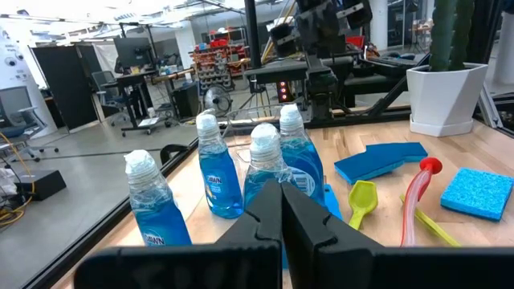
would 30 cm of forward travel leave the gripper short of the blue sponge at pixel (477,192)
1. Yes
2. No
2
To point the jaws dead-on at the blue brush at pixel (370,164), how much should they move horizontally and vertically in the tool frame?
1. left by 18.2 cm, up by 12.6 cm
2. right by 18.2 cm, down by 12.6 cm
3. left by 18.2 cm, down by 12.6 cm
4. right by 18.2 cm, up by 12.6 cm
2
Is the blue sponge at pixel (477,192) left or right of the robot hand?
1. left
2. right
2
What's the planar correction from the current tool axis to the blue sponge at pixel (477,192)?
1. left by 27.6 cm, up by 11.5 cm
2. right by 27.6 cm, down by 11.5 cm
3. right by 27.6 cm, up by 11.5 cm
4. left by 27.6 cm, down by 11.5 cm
2
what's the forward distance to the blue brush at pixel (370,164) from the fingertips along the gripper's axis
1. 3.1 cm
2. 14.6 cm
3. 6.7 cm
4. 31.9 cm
4
